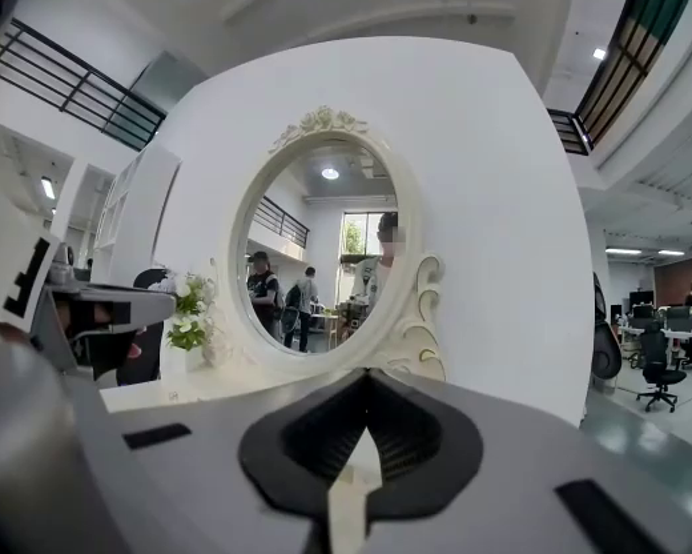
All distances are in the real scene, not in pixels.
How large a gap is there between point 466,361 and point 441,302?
125 mm

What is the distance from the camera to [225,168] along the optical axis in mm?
658

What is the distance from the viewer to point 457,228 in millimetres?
361

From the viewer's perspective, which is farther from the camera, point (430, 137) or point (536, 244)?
point (430, 137)

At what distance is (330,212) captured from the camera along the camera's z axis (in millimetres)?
501

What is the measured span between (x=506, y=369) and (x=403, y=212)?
0.374 meters

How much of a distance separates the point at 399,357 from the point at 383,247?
0.746 feet

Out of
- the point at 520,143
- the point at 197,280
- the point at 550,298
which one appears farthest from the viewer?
the point at 197,280

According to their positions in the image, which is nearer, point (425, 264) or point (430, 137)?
point (425, 264)

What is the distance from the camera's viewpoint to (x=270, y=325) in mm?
498

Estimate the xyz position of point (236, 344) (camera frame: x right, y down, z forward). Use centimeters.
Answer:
(-29.3, 17.7, 49.4)

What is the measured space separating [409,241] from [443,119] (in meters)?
0.363

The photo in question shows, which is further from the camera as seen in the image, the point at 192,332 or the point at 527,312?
the point at 192,332

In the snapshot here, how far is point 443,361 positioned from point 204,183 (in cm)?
99.8

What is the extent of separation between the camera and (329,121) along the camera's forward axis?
0.464m

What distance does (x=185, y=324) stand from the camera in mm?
451

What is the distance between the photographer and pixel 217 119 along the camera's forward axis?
80.4 cm

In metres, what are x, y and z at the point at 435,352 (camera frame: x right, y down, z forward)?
(0.159, 0.137, 0.326)

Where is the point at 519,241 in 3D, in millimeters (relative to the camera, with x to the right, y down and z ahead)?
(351, -72, 317)

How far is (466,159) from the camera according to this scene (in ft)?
1.209

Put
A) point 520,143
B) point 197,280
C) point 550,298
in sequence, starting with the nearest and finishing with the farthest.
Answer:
point 550,298, point 520,143, point 197,280

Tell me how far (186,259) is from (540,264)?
104.8 centimetres

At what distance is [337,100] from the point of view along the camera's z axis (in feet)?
1.666
